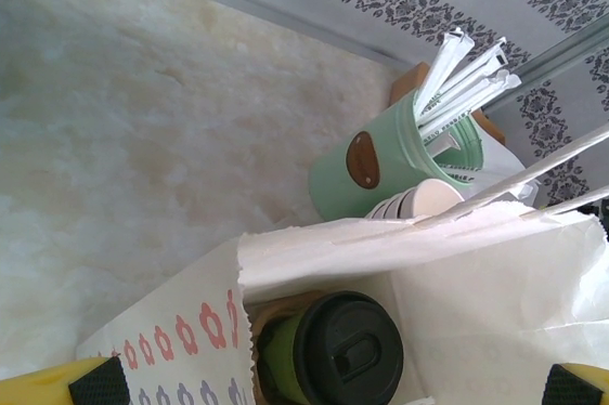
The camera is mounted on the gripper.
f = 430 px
### Please report the left/right offset of the pale green holder near (405,164) from the gripper. [inches] Leave out the unit. Count right as positive.
2.5

### Left or right of the claw is the paper bag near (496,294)?
right

### After going 9 inches forward, am I still short of the pale green holder near (405,164)? (Y/N)
Y

### At what distance from the camera does the paper bag appear? [inches] Leave out the unit.
10.8

